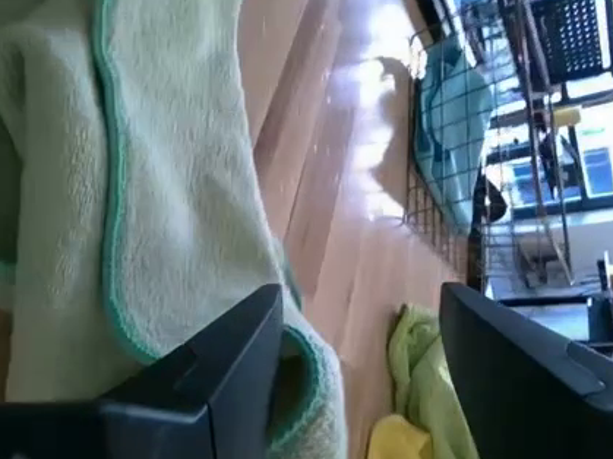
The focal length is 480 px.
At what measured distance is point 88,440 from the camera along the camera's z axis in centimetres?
3.6

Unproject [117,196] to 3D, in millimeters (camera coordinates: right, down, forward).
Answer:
(-60, -11, 152)

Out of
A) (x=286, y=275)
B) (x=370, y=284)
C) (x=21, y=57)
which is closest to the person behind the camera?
(x=21, y=57)

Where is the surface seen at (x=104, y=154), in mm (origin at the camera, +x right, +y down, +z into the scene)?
(-64, -24, 151)

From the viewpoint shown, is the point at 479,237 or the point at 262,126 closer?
the point at 262,126

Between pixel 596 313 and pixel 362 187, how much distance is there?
3585 millimetres

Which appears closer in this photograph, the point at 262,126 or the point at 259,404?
the point at 259,404

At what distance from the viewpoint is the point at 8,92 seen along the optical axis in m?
0.15

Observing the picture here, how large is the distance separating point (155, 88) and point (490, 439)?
6.19 inches

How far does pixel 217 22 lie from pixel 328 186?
0.486 ft

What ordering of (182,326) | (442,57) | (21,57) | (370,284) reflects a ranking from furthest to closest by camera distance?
(442,57) → (370,284) → (182,326) → (21,57)

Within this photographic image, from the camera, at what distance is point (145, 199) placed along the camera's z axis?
16.2 centimetres

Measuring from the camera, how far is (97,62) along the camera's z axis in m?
0.15

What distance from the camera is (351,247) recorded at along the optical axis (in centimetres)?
35.3

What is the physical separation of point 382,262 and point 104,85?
11.22 inches

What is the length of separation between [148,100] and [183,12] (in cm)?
4.6

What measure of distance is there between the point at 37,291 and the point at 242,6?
203 mm

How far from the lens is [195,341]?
0.252ft

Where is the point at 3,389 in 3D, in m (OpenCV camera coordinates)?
(-0.092, 0.049, 0.146)

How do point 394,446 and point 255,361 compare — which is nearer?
point 255,361

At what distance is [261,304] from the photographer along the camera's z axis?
0.09m

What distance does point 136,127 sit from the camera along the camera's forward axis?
0.16 metres

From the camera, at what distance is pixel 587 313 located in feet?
11.23
